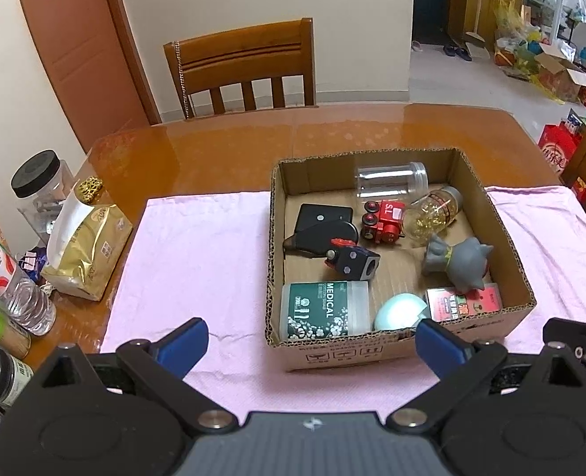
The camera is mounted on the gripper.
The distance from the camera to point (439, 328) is 4.7 in.
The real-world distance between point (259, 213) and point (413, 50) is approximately 124.6 in.
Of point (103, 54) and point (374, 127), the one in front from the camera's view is point (374, 127).
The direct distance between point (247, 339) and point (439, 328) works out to 10.2 in.
